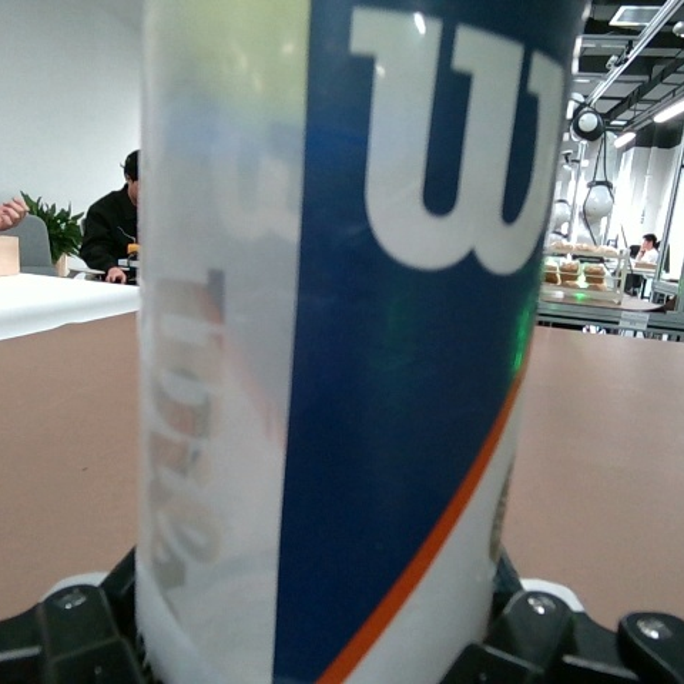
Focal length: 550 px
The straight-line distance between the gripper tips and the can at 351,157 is 13 cm.
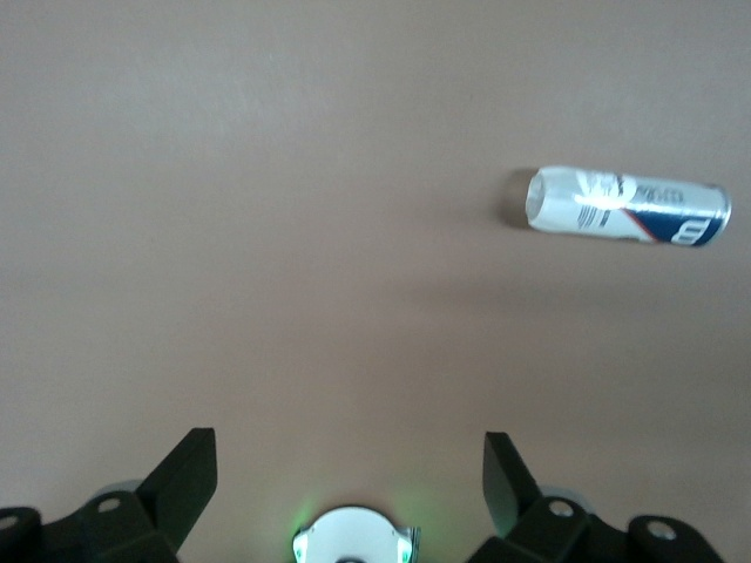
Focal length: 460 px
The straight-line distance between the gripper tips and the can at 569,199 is 44 cm.
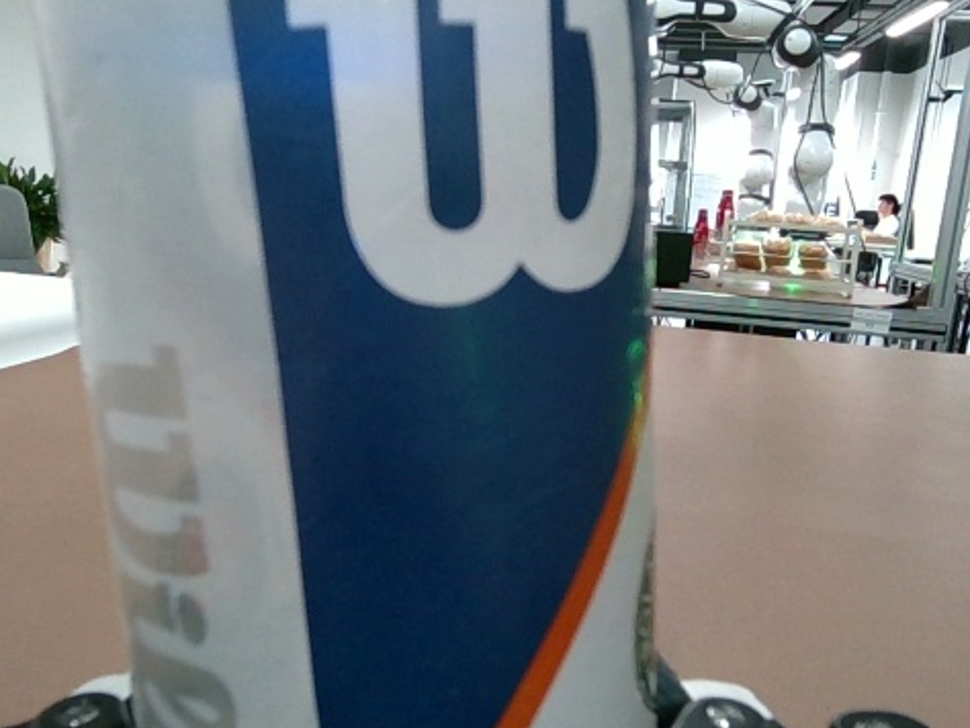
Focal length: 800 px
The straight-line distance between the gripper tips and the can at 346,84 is 13 cm.
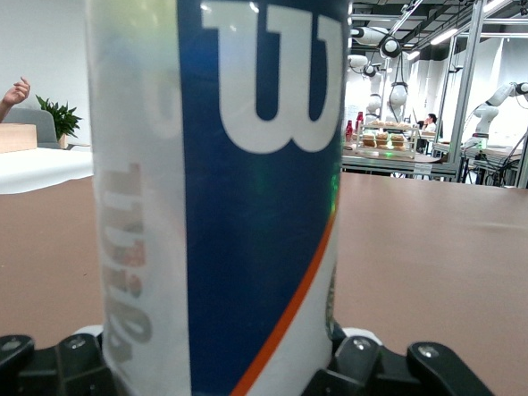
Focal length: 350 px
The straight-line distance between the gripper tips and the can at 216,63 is 13 cm.
